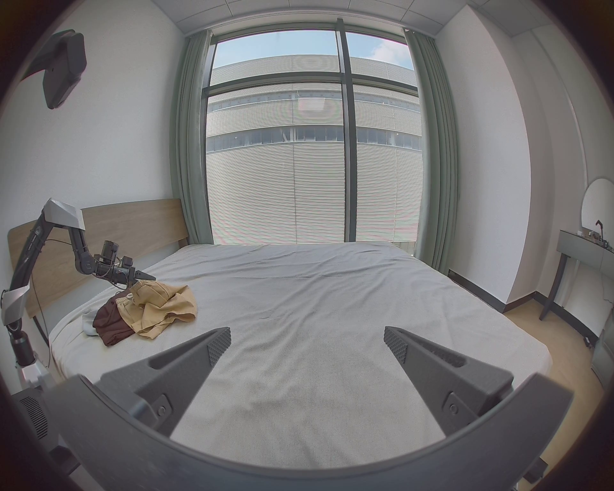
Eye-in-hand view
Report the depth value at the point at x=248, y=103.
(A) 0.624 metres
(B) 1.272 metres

(B)

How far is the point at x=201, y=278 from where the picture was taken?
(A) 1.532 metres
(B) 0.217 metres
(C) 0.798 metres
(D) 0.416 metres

(C)

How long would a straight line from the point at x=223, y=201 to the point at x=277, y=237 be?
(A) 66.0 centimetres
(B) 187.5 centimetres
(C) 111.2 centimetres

(A)

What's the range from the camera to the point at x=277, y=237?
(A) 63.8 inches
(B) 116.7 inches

(A)

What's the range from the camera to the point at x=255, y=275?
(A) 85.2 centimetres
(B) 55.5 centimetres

(A)

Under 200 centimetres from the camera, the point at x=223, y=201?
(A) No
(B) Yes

(B)

